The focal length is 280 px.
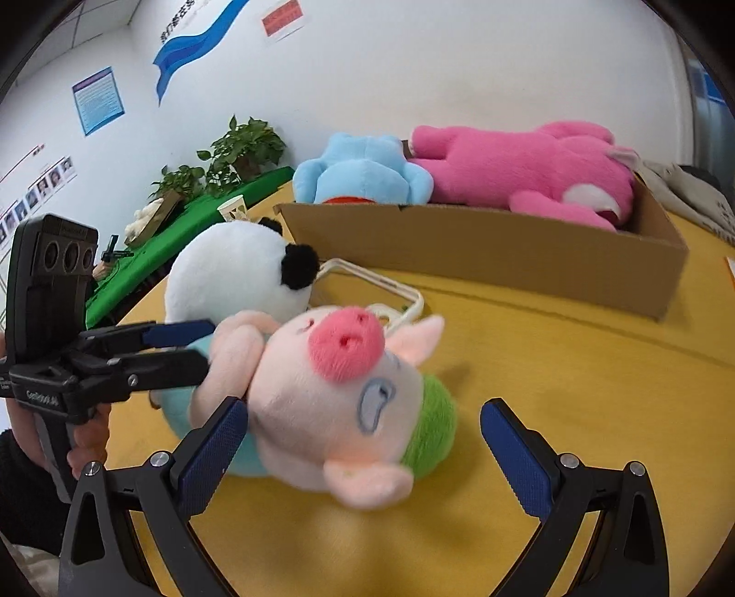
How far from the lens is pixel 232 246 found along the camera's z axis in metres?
0.20

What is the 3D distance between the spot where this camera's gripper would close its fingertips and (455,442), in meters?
0.08

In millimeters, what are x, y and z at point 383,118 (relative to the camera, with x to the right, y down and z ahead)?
(69, -727, 849)

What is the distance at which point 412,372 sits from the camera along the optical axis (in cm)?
13.0

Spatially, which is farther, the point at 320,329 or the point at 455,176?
the point at 455,176

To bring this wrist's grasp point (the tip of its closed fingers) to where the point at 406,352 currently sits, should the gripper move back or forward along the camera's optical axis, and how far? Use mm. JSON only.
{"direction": "forward", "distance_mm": 33}

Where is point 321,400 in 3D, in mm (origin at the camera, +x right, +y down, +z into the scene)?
(-17, 33, 109)

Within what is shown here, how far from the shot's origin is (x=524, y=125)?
2.015 feet

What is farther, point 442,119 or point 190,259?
point 442,119

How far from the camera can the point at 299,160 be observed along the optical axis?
3.917 feet

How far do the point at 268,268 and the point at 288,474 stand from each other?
14.4cm

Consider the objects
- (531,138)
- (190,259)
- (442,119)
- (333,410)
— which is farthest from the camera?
(442,119)

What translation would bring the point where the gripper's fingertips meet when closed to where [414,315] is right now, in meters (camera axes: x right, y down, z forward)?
(0.041, -0.038, 0.107)

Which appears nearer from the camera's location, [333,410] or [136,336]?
[333,410]

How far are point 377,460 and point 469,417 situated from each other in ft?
0.29

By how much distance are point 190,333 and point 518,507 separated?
0.25m

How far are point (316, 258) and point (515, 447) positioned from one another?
0.19 m

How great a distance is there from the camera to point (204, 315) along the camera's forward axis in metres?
0.19

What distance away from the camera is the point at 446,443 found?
0.431 feet

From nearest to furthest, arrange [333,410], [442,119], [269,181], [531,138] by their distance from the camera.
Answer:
[333,410] < [531,138] < [442,119] < [269,181]

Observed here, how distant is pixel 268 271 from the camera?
0.659 feet

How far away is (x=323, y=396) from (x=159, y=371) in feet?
0.26

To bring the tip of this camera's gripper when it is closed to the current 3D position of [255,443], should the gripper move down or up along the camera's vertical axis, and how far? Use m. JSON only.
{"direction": "down", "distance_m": 0.024}

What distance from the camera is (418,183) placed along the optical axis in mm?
323

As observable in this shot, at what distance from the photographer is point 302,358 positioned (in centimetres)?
11.5

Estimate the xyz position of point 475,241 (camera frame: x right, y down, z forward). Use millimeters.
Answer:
(93, -64, 220)

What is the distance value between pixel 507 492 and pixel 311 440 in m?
0.12
